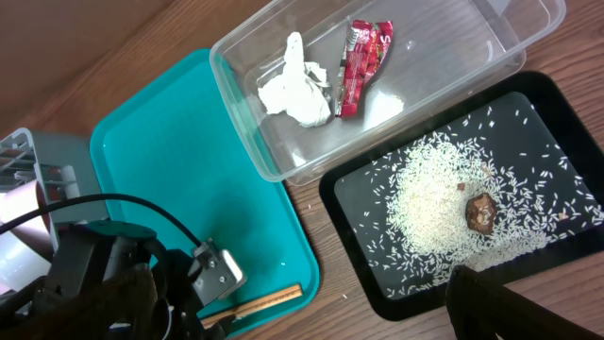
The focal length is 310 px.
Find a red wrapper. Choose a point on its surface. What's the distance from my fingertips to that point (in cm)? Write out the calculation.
Where the fingertips would meet: at (299, 281), depth: about 9.5 cm
Red wrapper: at (370, 36), depth: about 37.9 cm
Forward = object depth - fingertip depth = 37.9 - 9.5 = 28.4 cm
Right of the fingertips: about 8.8 cm
Down from the fingertips: about -19.9 cm
Straight-line distance = sqrt(forward^2 + right^2 + down^2) = sqrt(28.4^2 + 8.8^2 + (-19.9)^2) = 35.8 cm
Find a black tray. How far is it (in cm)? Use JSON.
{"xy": [535, 88], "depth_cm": 33.1}
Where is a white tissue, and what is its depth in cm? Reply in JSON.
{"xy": [290, 93], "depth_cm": 39.4}
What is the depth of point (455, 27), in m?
0.366
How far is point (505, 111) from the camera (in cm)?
34.5
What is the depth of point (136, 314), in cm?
8.5
